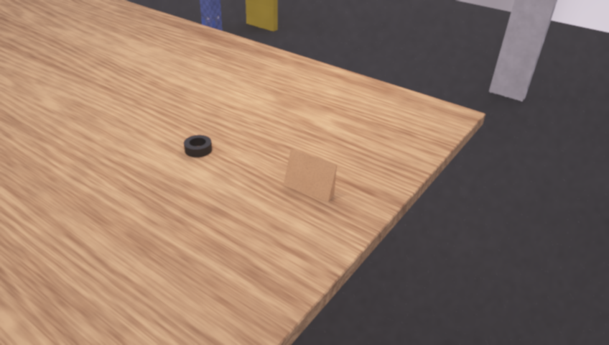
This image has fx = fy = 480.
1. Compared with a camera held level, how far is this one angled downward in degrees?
36
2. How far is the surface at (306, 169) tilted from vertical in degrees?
20
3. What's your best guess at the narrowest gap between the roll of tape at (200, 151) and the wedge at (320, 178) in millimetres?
174
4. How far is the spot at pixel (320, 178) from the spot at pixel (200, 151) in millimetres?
249
